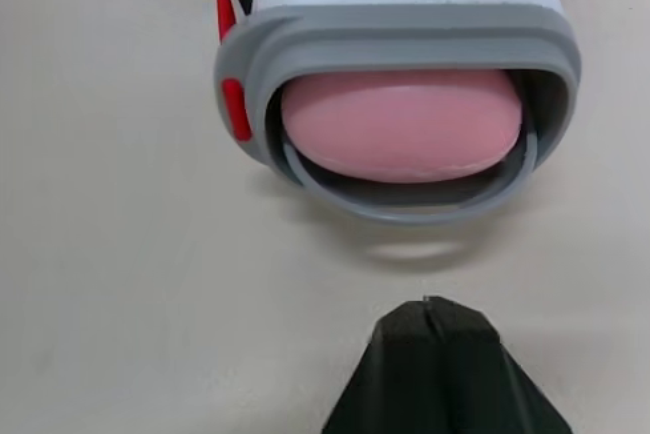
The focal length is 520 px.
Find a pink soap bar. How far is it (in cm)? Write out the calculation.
Location: (402, 123)
Edges: (286, 133), (520, 126)
Apparent size = √((520 − 286)² + (133 − 126)²) = 234 px
Actual size ≈ 4.2 cm
Distance from the camera = focal length × actual size ÷ apparent size = 520 × 4.2 ÷ 234 = 9.3 cm
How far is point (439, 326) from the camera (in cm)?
8.5
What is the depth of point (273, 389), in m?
0.106
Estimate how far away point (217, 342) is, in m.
0.109
